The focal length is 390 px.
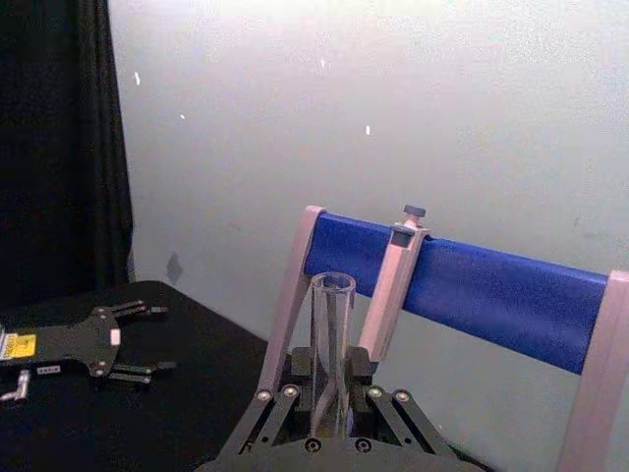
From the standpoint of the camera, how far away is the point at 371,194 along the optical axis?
0.50 m

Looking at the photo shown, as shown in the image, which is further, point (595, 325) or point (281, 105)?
point (281, 105)

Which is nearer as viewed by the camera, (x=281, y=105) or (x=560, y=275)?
(x=560, y=275)

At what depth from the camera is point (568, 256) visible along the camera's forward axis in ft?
1.18

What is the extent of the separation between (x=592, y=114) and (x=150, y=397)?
1.914ft

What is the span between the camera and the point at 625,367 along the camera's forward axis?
0.766 ft

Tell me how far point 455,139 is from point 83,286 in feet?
3.12

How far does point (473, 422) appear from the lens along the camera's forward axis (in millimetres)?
445

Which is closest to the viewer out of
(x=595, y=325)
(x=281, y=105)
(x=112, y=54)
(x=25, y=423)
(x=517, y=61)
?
(x=595, y=325)

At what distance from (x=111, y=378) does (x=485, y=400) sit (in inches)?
15.44

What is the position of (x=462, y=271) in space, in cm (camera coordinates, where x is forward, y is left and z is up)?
(31.2, -12.2, -2.9)

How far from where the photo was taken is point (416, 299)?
333 millimetres

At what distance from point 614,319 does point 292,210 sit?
0.43 metres

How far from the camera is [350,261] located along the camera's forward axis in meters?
0.38

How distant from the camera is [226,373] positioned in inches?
22.58

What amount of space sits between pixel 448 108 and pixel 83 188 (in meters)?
0.87

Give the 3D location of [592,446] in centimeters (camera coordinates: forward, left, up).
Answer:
(24.1, -17.6, -13.2)

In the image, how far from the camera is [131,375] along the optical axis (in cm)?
36.7

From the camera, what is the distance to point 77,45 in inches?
33.95

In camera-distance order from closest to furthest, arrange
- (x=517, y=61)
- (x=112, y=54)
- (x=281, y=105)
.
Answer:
(x=517, y=61) → (x=281, y=105) → (x=112, y=54)

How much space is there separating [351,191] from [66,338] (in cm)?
36.2

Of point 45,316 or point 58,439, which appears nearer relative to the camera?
point 58,439

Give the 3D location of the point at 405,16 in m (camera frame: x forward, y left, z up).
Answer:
(0.431, -0.105, 0.247)
